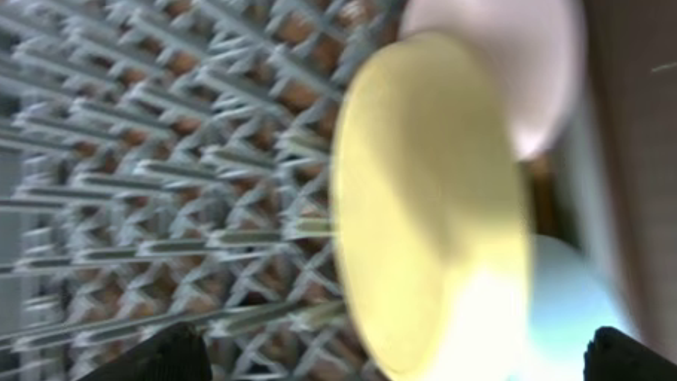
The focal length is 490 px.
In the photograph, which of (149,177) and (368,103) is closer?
(368,103)

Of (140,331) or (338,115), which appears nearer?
(338,115)

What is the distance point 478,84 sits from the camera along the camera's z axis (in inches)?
7.21

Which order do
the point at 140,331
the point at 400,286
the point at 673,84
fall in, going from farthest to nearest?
the point at 140,331, the point at 673,84, the point at 400,286

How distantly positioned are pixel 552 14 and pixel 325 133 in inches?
7.54

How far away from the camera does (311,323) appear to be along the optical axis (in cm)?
35.9

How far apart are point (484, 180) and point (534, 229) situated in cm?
15.1

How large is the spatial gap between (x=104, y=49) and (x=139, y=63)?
0.043 metres

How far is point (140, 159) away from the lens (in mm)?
426

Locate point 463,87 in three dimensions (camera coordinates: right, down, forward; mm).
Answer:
(50, -41, 186)

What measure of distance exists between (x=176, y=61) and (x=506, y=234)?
35.2 cm

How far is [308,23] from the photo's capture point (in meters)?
0.378

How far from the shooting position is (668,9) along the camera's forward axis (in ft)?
0.941

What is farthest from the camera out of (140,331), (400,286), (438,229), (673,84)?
(140,331)

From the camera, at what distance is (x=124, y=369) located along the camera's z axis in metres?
0.077

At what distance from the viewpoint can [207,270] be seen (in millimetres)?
393

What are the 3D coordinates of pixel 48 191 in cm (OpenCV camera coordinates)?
(-25.7, 0.0, 46.3)

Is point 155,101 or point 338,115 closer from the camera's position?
point 338,115

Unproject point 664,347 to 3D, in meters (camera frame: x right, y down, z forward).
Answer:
(0.199, 0.096, 0.274)

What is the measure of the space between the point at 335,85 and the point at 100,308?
0.895ft

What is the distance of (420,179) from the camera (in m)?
0.196

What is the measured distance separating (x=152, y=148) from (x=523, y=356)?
0.344 meters

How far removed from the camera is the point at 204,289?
0.390 metres
